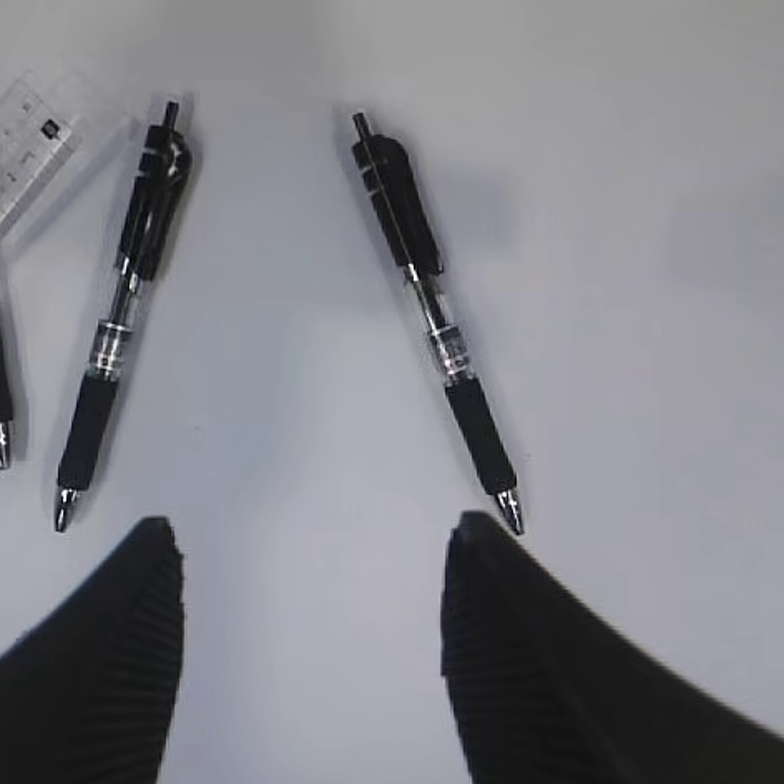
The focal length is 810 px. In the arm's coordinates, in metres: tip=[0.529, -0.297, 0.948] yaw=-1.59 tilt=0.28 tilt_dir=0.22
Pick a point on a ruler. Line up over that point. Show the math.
Ruler: pixel (24, 140)
Spot straight below the gripper: (328, 373)
Gap right in the picture ≈ -0.097 m
Gap up in the picture ≈ 0.076 m
Picture right, in the arm's axes = (cos(yaw), sin(yaw)) = (cos(-1.59), sin(-1.59)) = (-0.019, -1.000)
Picture up, in the arm's axes = (-sin(yaw), cos(yaw)) = (1.000, -0.019)
Move = gap right × picture right + gap up × picture up = -0.097 × (-0.019, -1.000) + 0.076 × (1.000, -0.019) = (0.078, 0.096) m
New position = tip + move = (0.529, -0.297) + (0.078, 0.096) = (0.607, -0.201) m
Length of the move = √(0.078² + 0.096²) = 0.124 m
Already lined up (within 0.02 m)? 0.124 ≥ 0.02, so no
